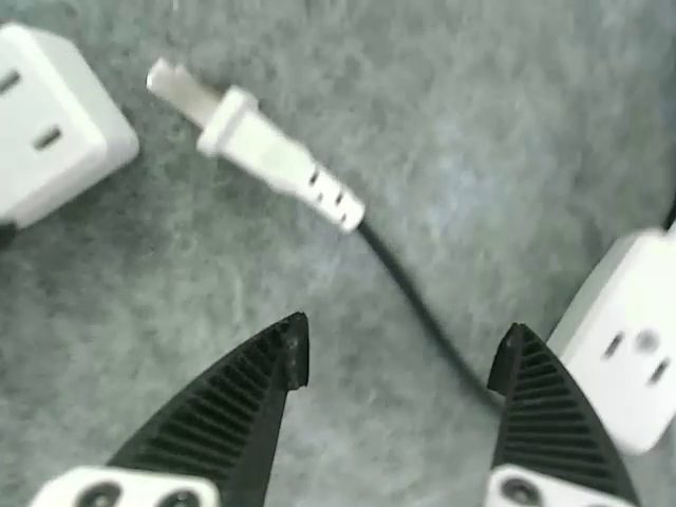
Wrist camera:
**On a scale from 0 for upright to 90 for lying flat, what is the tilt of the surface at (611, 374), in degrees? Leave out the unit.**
75

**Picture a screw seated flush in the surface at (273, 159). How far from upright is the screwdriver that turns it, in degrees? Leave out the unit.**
6

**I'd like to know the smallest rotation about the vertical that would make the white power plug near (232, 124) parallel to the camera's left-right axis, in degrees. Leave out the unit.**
30

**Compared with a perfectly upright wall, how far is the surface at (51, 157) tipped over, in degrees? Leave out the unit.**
86

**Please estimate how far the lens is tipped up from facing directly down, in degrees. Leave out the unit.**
14

